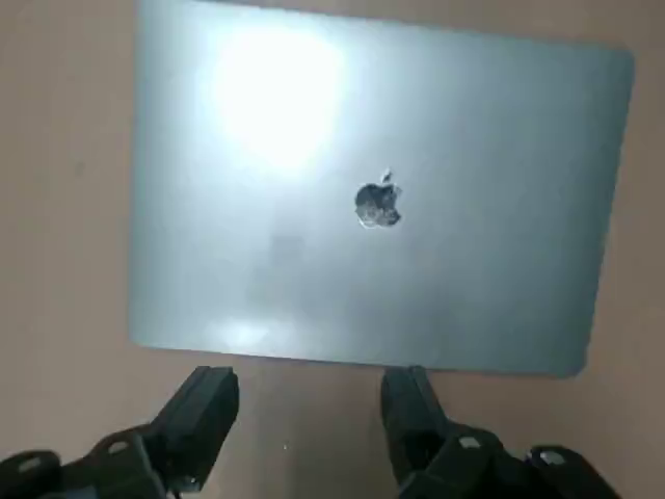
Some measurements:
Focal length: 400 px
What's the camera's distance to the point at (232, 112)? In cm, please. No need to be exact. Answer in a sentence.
The point at (232, 112) lies at roughly 24 cm from the camera.
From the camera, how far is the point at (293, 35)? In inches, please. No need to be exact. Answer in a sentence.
From where the picture was taken, the point at (293, 35) is about 9 in away.
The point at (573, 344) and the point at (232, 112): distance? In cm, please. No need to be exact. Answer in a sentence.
The distance of the point at (573, 344) from the point at (232, 112) is about 27 cm.
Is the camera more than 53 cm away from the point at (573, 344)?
nope
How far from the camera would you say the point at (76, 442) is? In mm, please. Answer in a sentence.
Looking through the camera, the point at (76, 442) is about 272 mm away.
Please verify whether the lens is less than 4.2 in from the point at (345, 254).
nope
